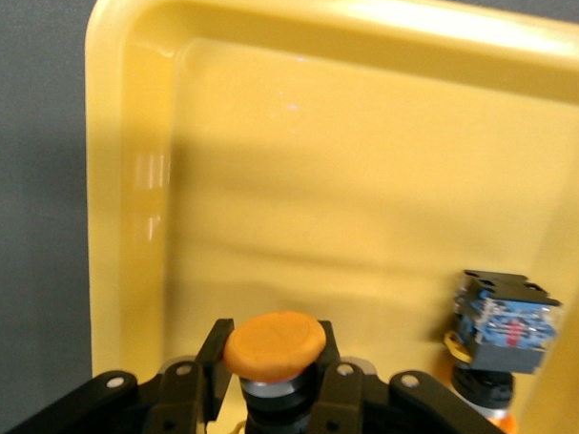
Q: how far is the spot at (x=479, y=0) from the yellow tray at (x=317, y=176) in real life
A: 10.0 cm.
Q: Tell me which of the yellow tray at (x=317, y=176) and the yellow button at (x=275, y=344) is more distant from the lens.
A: The yellow tray.
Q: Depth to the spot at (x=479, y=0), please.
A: 15.2 cm.
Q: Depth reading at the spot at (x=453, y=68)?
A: 15.1 cm.
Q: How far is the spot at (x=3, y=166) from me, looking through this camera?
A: 18.2 cm.
